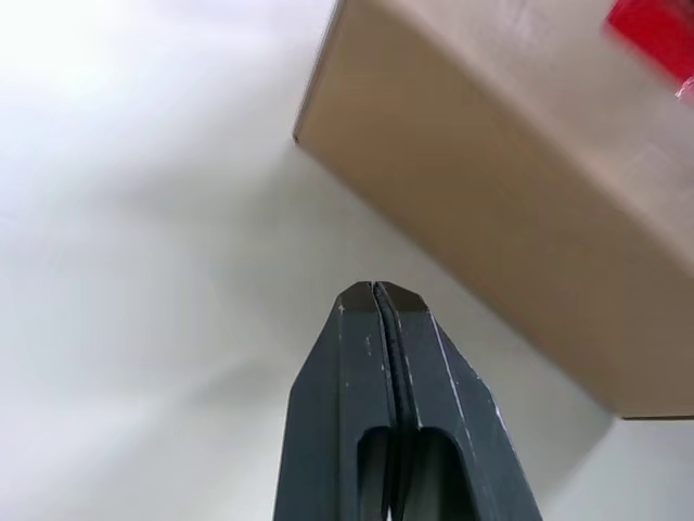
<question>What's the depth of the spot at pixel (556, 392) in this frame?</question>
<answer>0.132 m or so.</answer>
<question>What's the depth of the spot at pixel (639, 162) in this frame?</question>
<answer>0.087 m or so.</answer>
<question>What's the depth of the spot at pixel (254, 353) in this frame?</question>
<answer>0.110 m or so.</answer>
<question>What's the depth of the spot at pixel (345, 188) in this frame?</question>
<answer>0.133 m or so.</answer>
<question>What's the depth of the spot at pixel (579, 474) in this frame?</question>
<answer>0.126 m or so.</answer>
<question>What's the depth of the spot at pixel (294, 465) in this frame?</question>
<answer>0.055 m or so.</answer>
